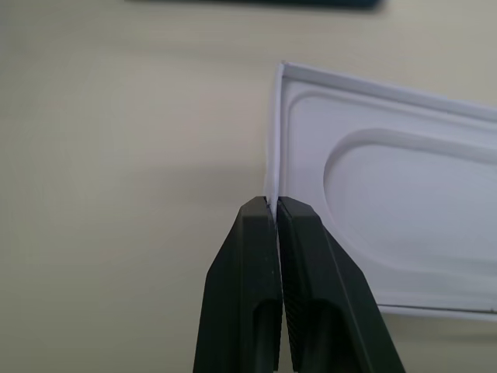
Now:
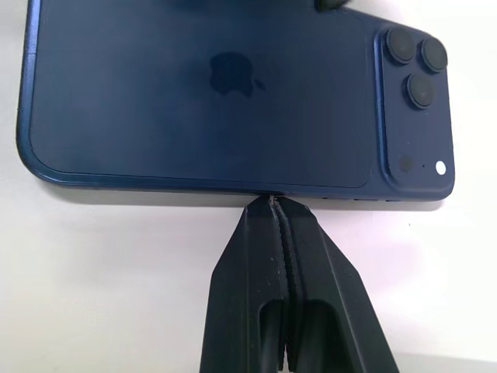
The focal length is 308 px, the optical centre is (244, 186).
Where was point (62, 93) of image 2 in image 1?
out of view
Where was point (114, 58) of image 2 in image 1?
out of view
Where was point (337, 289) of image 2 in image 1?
on the gripper
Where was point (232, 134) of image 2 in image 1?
out of view
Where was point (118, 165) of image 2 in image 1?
out of view
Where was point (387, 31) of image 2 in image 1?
out of view
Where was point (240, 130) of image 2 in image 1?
out of view
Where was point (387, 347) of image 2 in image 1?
on the gripper
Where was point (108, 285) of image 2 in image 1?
[158, 54]
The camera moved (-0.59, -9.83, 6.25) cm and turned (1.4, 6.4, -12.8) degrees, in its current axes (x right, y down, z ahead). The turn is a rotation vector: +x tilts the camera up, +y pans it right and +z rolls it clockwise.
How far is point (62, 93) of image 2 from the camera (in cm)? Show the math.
Same point in image 1: out of view, so can't triangulate
Estimated depth ≈ 8.1 cm
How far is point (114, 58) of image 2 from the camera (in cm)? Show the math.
Same point in image 1: out of view, so can't triangulate
Estimated depth ≈ 8.6 cm
